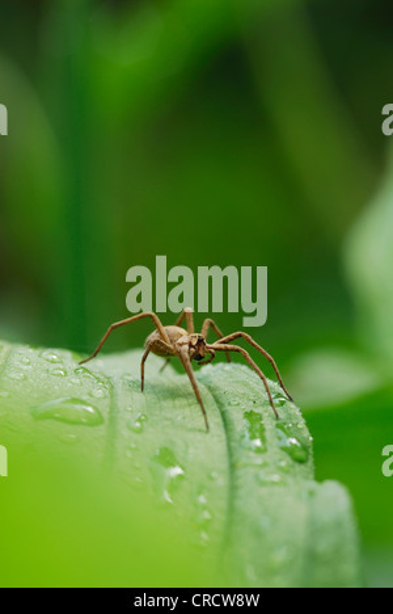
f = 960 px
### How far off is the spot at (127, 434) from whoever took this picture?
Around 6.2 in.

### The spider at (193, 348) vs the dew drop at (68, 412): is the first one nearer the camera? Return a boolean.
False

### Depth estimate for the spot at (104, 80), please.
11.6 in or so.

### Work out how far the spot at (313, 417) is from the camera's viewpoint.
Estimated at 8.2 in.

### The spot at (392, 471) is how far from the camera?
That's 8.1 in.

